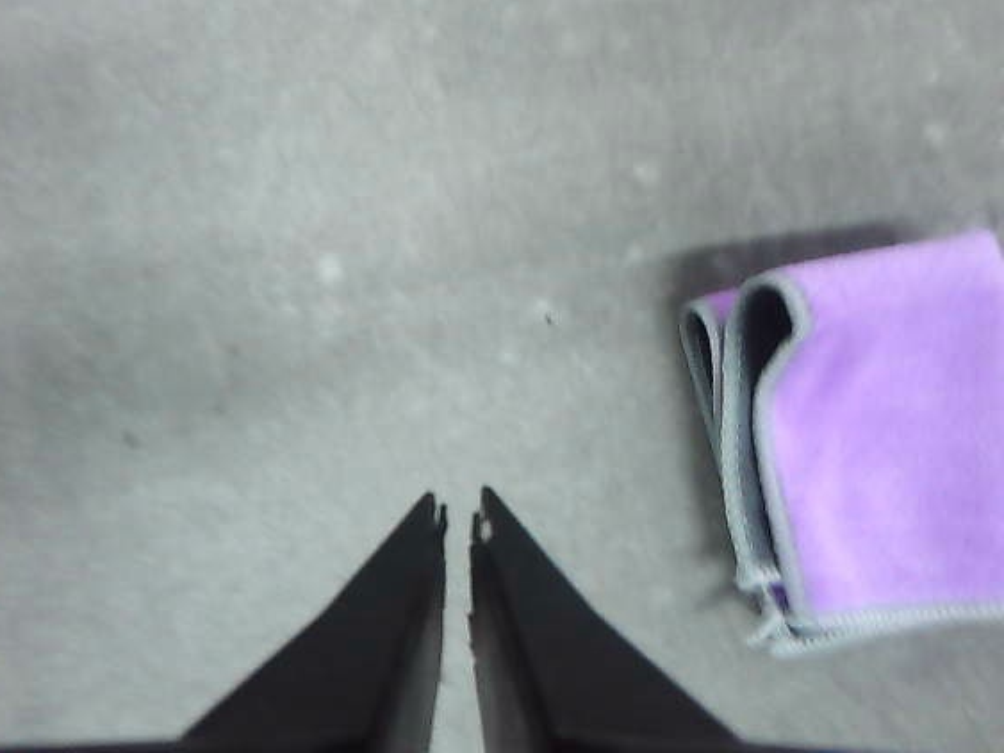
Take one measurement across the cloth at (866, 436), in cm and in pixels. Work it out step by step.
Real size ≈ 13.6 cm
Edge pixels: (835, 258), (900, 628)
Size in pixels = √((900 − 835)² + (628 − 258)²) = 376 px
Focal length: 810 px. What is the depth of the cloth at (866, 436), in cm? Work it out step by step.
Depth = focal length × real size / size in pixels = 810 × 13.6 / 376 = 29.3 cm
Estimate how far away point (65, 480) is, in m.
0.262
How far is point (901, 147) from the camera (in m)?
0.334
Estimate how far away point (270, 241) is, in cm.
28.7
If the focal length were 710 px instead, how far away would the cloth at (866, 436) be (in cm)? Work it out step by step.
Depth = focal length × real size / size in pixels = 710 × 13.6 / 376 = 25.7 cm
